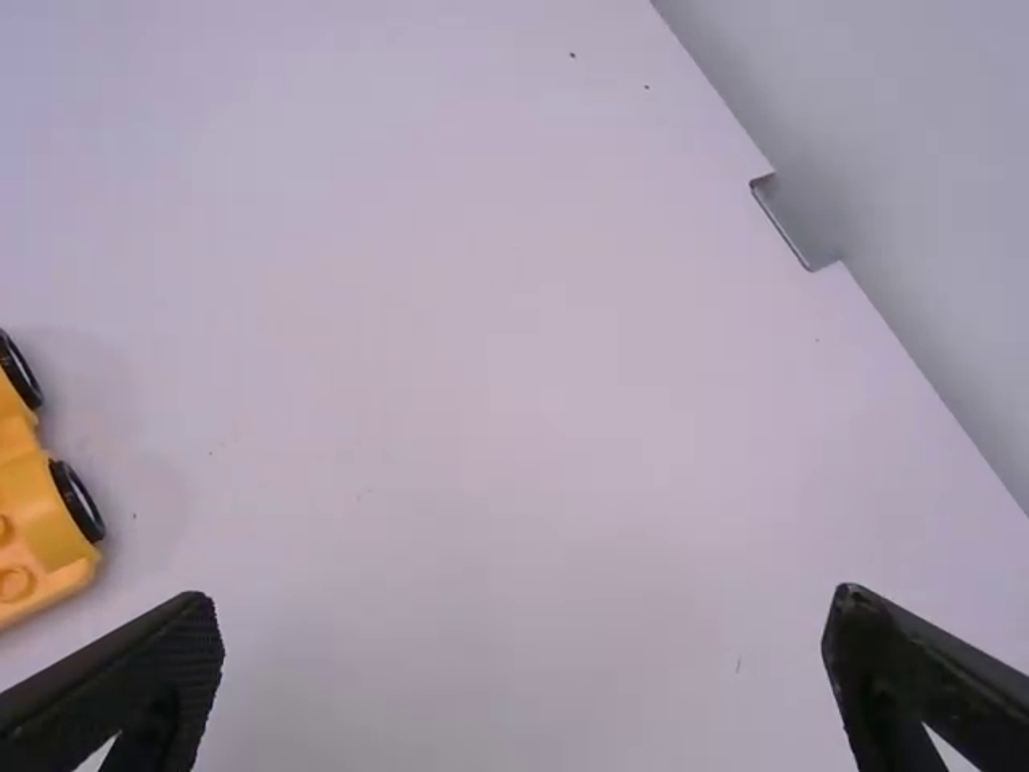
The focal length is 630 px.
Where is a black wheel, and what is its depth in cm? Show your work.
Position in the image: (84, 510)
Edges: (58, 461), (98, 541)
Apparent size = √((98 - 58)² + (541 - 461)²) = 89 px
Real size ≈ 2.7 cm
Distance from the camera = focal length · real size / apparent size = 630 · 2.7 / 89 = 19.1 cm
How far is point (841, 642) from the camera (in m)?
0.09
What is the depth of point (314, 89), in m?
0.29
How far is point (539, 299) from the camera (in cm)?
28.7
